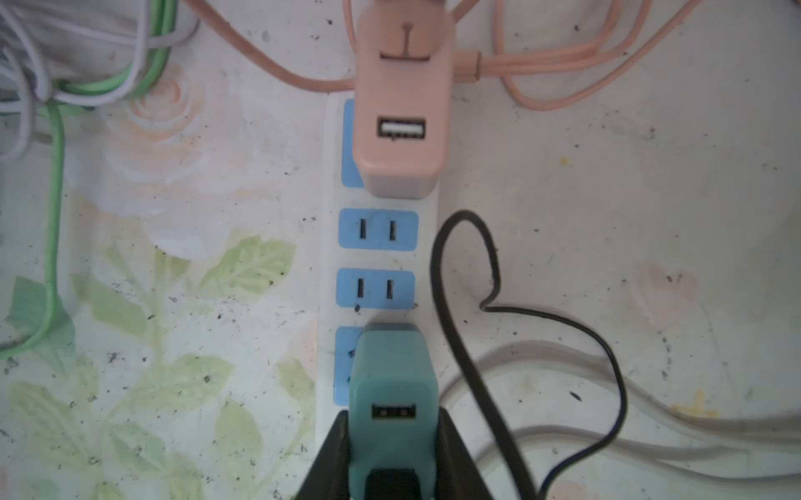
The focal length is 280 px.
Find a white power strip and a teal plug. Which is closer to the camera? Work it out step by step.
White power strip: pixel (346, 287), depth ≈ 12.2 cm
Teal plug: pixel (393, 412), depth ≈ 7.8 cm
Compare the depths: 7.8 < 12.2
Closer to the camera: teal plug
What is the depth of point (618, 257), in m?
0.15
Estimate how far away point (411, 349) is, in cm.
9.2
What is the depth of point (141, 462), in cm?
15.8
